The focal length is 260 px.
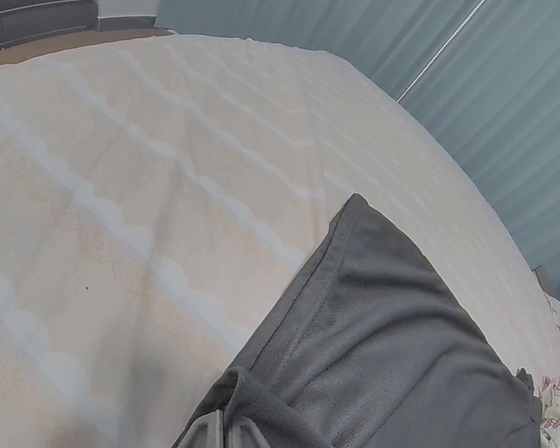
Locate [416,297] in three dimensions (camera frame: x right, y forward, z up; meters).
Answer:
(0.135, 0.244, -0.064)

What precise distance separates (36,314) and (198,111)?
0.780 ft

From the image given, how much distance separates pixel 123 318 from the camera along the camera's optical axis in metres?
0.11

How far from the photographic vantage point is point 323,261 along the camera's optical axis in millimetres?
191

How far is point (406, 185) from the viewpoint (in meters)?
0.44

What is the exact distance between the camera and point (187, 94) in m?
0.27

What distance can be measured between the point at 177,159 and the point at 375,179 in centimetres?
27.5

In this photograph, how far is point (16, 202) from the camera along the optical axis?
11.1cm

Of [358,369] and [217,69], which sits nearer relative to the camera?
[358,369]

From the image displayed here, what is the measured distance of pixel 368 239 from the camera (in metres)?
0.25

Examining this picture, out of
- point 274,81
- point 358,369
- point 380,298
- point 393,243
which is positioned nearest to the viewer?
point 358,369

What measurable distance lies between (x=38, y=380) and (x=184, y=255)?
0.10m

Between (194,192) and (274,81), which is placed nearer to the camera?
(194,192)

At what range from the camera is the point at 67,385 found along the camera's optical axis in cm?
7.6

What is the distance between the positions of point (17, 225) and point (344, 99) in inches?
24.90

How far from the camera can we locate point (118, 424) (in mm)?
79

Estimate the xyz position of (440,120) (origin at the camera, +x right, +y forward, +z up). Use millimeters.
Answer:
(831, 1301, 552)

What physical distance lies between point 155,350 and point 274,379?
6.3cm

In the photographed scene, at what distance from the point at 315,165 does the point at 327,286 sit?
0.16m

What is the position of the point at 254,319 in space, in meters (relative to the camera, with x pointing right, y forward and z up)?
(-0.014, 0.149, -0.056)

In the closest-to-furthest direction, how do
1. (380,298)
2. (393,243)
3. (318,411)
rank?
(318,411), (380,298), (393,243)

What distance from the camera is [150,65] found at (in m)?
0.28

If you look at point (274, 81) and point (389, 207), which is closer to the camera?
point (389, 207)
